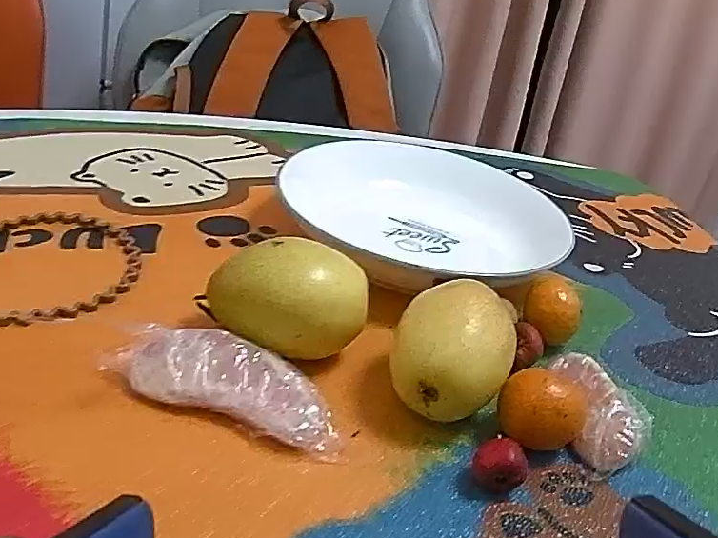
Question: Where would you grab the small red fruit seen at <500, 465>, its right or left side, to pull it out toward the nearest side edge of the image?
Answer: right

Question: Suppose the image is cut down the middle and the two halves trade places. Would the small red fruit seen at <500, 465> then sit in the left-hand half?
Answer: yes

